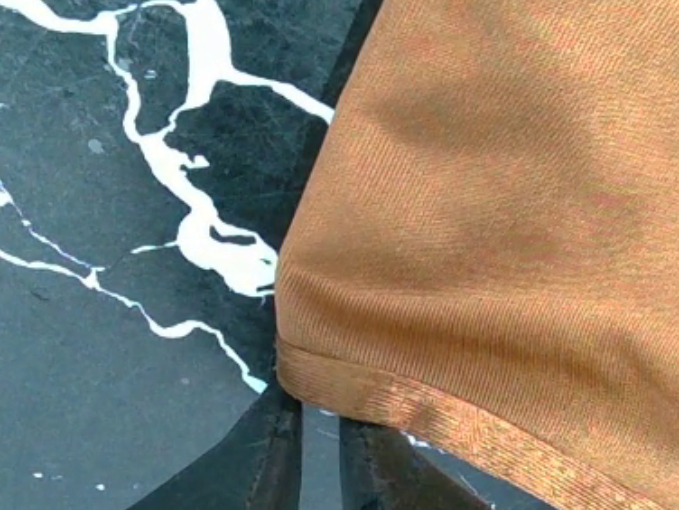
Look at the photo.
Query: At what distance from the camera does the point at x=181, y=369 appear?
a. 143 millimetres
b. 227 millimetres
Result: a
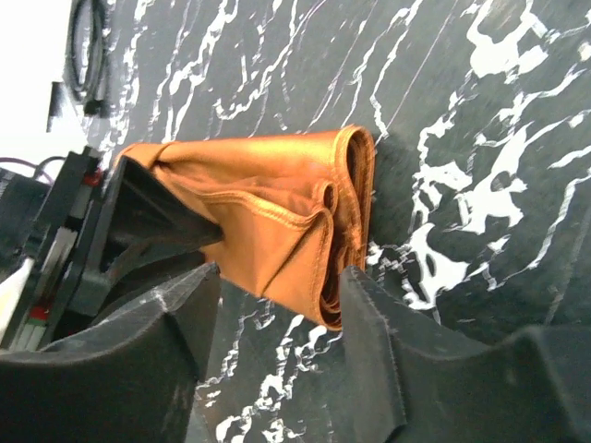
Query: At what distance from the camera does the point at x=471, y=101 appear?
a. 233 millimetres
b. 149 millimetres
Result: b
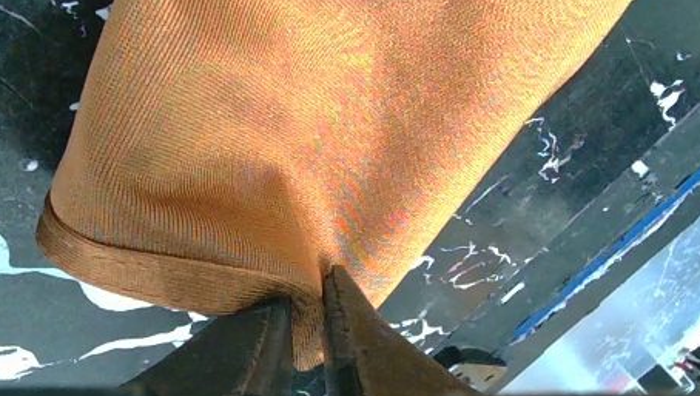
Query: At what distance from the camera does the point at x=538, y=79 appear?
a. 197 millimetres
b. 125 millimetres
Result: b
